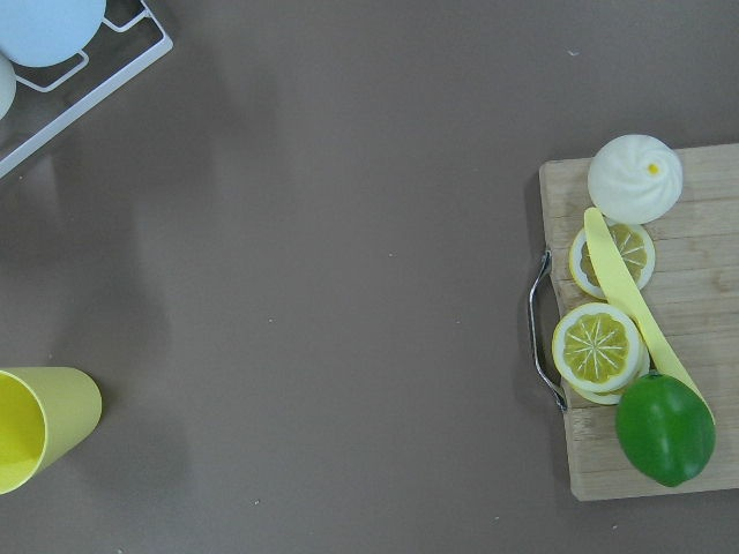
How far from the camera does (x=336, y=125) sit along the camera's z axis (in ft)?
1.306

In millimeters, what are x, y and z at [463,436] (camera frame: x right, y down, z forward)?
(67, 113, 386)

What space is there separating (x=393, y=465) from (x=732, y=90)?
36.8 centimetres

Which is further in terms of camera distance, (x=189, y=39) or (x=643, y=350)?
(x=189, y=39)

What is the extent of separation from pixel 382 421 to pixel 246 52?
292mm

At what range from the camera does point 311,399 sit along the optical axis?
15.39 inches

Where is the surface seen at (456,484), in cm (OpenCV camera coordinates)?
(6.2, 14.6, 38.5)

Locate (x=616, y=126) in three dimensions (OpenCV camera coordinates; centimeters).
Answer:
(17.9, -11.2, 39.1)

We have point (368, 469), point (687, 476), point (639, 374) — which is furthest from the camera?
point (368, 469)

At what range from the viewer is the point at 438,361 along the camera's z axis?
38.9 centimetres

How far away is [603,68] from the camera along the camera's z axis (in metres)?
0.393

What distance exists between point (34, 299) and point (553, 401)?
0.390m

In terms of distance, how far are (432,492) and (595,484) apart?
0.112 meters

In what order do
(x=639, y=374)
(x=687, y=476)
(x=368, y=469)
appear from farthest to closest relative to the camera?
(x=368, y=469) > (x=639, y=374) > (x=687, y=476)

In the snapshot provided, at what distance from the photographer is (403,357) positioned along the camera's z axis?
390 millimetres

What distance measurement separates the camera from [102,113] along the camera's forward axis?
40.4 cm

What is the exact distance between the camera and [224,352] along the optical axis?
39.5 centimetres

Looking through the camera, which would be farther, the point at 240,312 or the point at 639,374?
the point at 240,312

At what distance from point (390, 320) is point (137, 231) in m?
0.199

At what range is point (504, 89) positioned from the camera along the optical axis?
0.395 metres

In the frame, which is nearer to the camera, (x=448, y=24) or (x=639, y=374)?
(x=639, y=374)

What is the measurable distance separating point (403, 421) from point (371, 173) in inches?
7.19

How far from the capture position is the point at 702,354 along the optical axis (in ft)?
1.209
